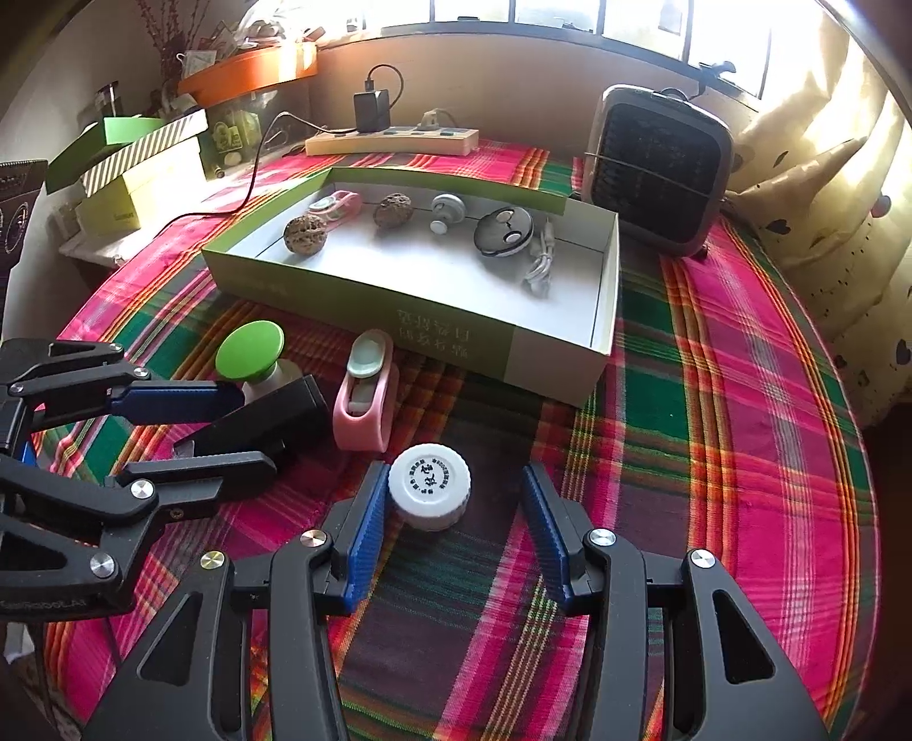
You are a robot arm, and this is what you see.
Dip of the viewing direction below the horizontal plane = 50 degrees
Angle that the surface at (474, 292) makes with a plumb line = 88 degrees
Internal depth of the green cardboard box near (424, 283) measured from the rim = 3 cm
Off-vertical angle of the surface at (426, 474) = 85 degrees
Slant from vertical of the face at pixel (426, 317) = 1 degree
